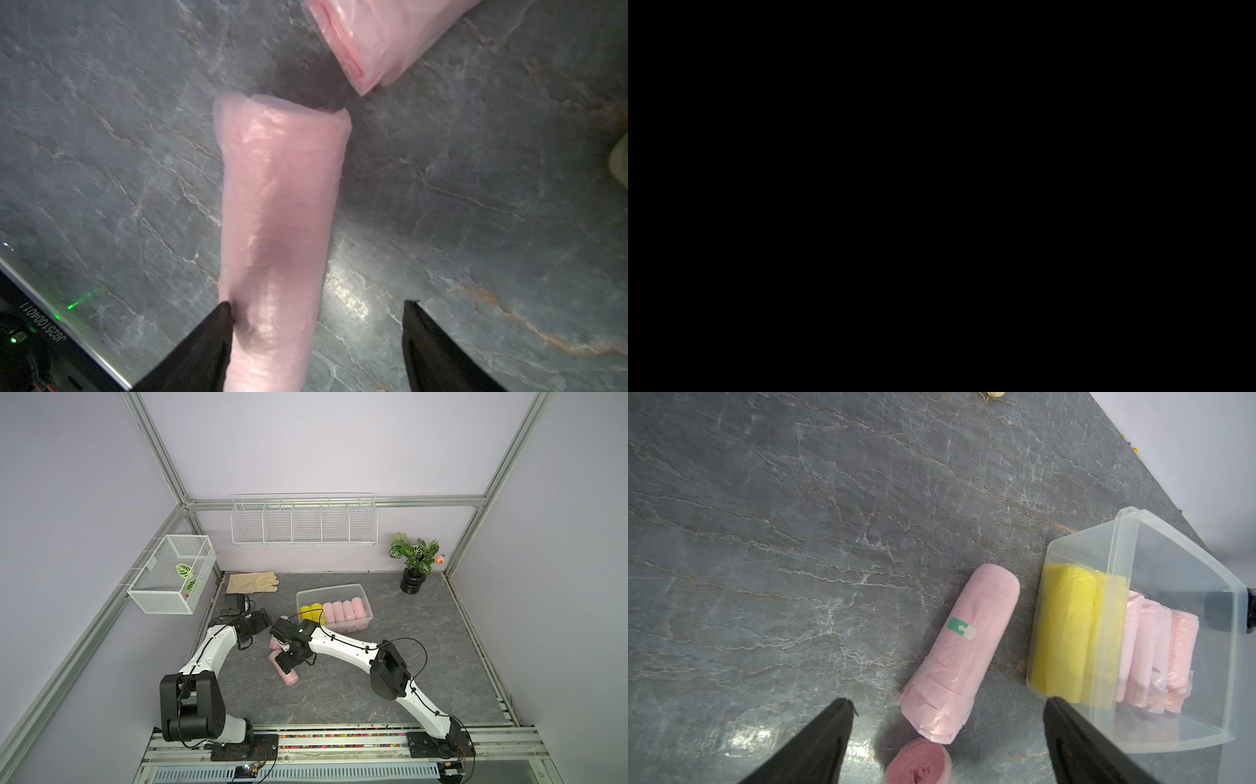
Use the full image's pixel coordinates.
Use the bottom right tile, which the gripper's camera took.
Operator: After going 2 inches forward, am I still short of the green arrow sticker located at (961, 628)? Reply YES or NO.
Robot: YES
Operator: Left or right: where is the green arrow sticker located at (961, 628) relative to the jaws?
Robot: right
